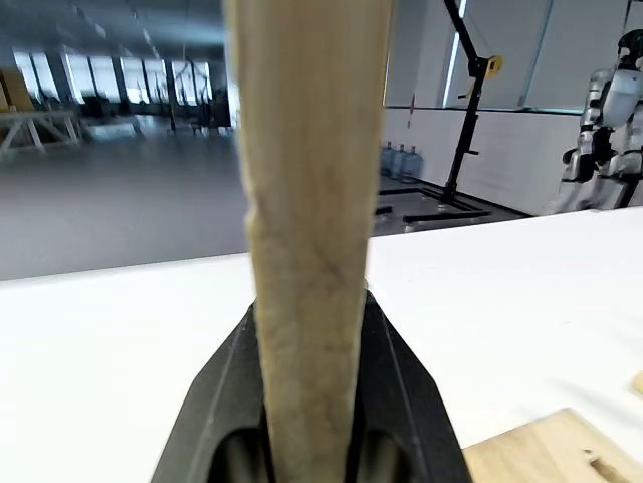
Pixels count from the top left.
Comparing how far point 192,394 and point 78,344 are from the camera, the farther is point 78,344.
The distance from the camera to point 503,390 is 25.9 cm.
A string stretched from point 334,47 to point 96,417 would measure 29.5 cm.
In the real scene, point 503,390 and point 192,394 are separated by 28.1 cm, point to point.
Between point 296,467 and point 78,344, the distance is 33.5 cm.
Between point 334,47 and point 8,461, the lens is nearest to point 334,47.
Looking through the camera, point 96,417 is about 23.0 cm away.
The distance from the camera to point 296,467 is 5.8 cm.
